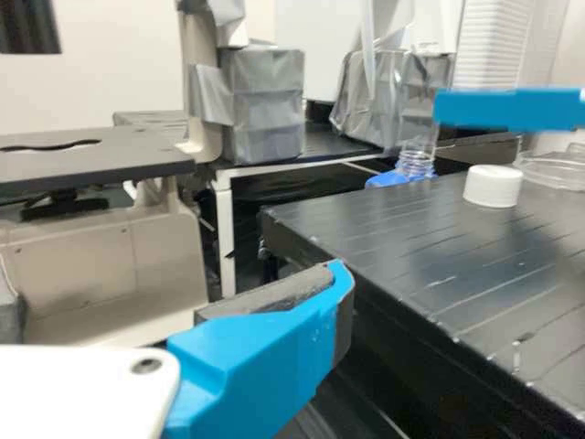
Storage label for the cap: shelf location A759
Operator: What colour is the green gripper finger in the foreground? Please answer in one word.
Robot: Blue
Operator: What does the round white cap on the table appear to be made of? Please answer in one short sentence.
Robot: It appears to be made of plastic.
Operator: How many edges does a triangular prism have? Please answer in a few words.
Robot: Nine edges
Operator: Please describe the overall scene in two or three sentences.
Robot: The photo shows an indoor workspace with dark-topped tables, one of which holds several items, including a clear plastic bottle. Blue gripper fingers reach in from the edges of the view. In the background, equipment wrapped in grey material stands near a pale wall.
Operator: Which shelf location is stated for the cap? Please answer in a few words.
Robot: Shelf location A759
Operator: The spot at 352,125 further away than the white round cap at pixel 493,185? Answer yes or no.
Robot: Yes
